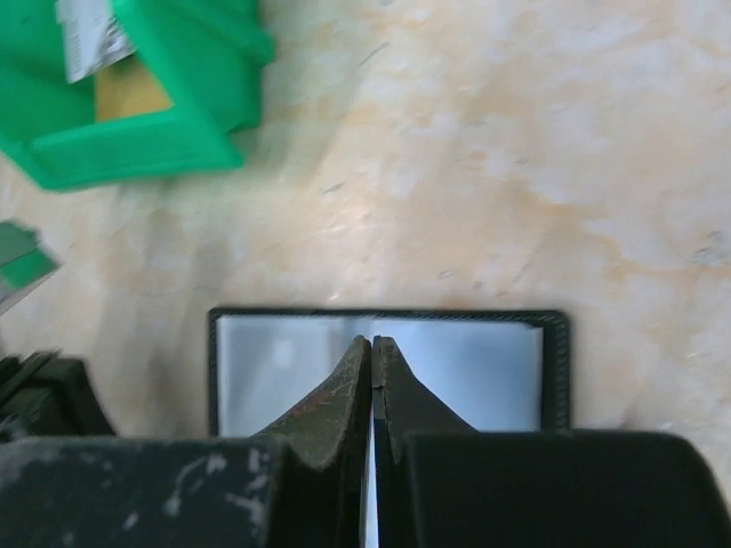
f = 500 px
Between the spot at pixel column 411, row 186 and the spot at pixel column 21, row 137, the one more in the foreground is the spot at pixel column 411, row 186.
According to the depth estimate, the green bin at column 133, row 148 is 208 mm from the camera.
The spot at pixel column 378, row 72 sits 201 mm from the camera.
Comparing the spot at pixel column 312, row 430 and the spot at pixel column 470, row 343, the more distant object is the spot at pixel column 470, row 343.
